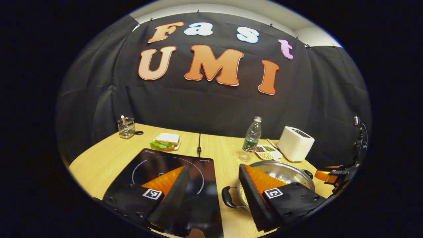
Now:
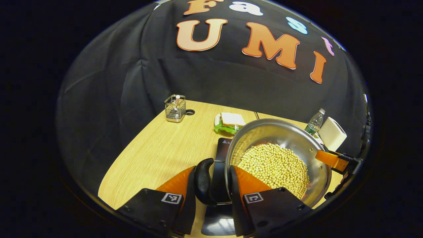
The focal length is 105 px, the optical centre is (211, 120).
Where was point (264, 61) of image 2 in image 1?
[205, 83]
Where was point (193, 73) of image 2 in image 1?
[148, 100]
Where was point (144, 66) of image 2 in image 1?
[114, 91]
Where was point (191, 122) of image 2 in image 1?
[137, 139]
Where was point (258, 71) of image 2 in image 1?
[200, 94]
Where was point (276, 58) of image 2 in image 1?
[217, 78]
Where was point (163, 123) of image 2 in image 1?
[115, 139]
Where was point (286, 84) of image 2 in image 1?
[230, 102]
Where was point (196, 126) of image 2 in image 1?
[139, 142]
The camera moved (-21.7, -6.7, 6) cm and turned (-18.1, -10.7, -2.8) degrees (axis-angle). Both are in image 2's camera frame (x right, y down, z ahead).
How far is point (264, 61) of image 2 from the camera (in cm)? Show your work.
In image 1: (205, 83)
Lens distortion: too large to triangulate
Depth ≈ 45.9 cm
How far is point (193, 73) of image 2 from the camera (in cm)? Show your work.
In image 1: (148, 100)
Lens distortion: too large to triangulate
Depth ≈ 59.4 cm
